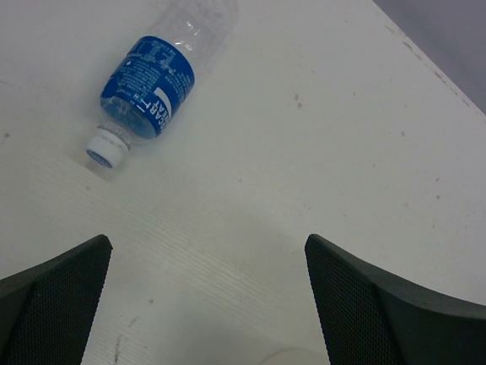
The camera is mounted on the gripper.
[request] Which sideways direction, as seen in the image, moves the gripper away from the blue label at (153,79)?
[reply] right
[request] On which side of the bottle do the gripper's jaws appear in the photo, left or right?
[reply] right
